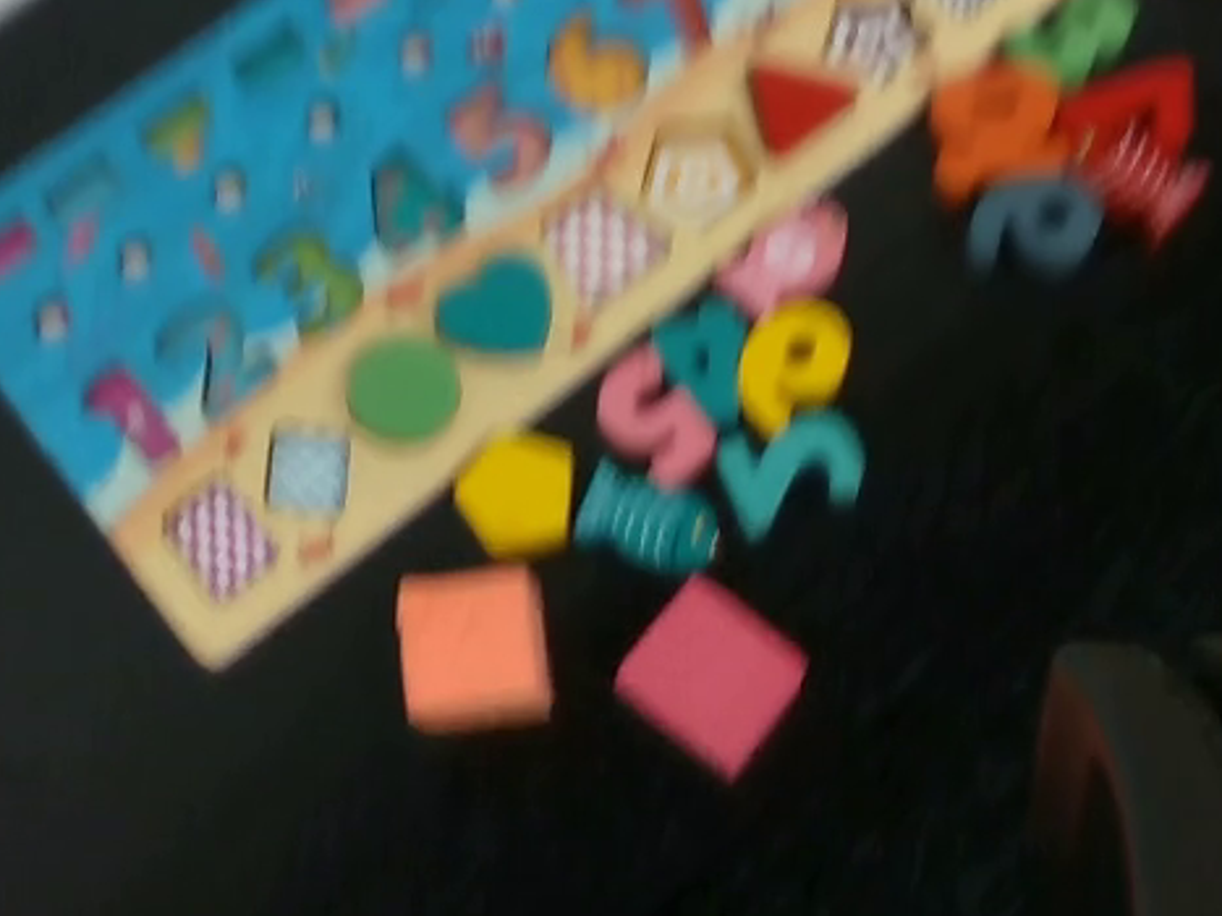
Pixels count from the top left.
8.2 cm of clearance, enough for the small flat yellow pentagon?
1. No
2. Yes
2. Yes

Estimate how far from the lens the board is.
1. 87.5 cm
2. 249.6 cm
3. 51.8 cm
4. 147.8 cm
3. 51.8 cm

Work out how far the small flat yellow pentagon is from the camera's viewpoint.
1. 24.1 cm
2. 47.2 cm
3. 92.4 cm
2. 47.2 cm

